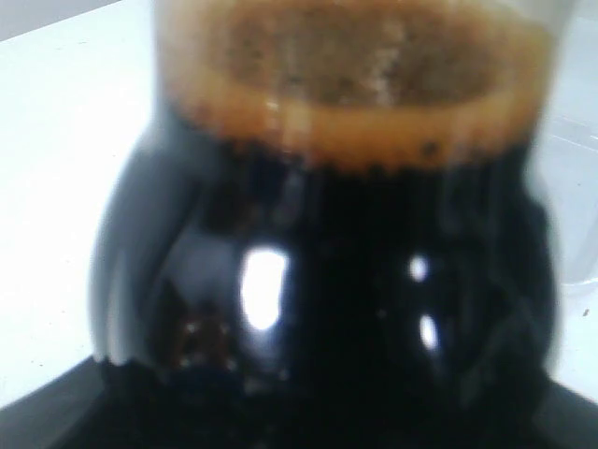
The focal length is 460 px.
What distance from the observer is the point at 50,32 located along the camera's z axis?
21.09 inches

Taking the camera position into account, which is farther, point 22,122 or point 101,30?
point 101,30

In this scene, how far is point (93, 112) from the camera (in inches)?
16.26

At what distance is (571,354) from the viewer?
0.765 feet

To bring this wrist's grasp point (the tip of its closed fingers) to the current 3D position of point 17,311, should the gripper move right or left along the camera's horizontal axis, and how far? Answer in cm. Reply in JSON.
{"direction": "left", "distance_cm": 15.6}

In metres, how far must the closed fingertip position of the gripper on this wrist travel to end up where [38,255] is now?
0.232

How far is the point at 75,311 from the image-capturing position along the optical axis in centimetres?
25.7

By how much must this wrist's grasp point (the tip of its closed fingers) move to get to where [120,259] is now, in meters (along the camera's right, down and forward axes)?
(-0.110, 0.002, 0.164)

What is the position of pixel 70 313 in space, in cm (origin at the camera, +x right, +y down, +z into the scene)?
(-12.5, 6.0, 25.5)

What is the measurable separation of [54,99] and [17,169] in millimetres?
105

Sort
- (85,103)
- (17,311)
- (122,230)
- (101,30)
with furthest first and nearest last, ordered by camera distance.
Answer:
(101,30)
(85,103)
(122,230)
(17,311)

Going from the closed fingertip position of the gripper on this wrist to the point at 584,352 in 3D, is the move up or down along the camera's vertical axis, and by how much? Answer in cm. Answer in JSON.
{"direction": "down", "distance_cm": 4.3}

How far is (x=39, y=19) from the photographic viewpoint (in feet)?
1.750

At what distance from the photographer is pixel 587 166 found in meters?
0.355

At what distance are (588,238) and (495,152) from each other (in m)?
0.096

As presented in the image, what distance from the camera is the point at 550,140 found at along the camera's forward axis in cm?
38.0

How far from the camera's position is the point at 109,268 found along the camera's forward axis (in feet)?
0.916

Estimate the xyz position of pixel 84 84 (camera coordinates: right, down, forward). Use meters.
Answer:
(-0.206, -0.115, 0.449)

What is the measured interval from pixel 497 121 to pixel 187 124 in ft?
0.843

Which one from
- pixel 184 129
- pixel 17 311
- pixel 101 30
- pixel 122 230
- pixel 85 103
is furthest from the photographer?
pixel 101 30

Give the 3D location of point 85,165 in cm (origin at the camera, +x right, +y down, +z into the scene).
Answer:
(-16.3, -3.0, 35.7)

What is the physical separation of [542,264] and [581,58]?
31.4cm

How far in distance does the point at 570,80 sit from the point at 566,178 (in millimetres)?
159

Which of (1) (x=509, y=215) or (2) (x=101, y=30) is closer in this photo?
(1) (x=509, y=215)

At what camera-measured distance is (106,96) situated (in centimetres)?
43.5

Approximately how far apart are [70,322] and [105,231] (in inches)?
2.73

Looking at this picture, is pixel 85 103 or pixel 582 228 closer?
pixel 582 228
